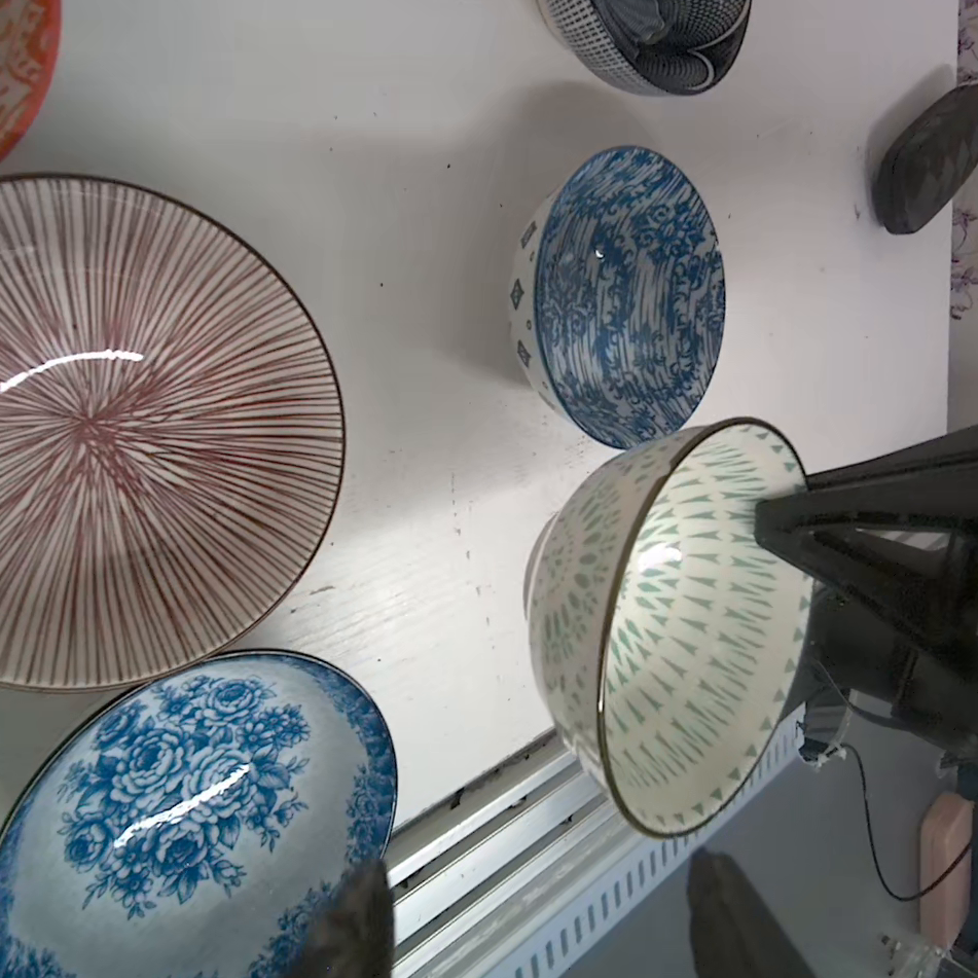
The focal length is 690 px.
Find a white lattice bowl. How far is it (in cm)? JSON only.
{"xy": [669, 614], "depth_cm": 25.9}
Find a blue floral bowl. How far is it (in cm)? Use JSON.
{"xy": [621, 284], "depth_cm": 34.5}
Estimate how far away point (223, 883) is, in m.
0.25
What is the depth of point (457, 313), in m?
0.31
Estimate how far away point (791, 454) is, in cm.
21.5
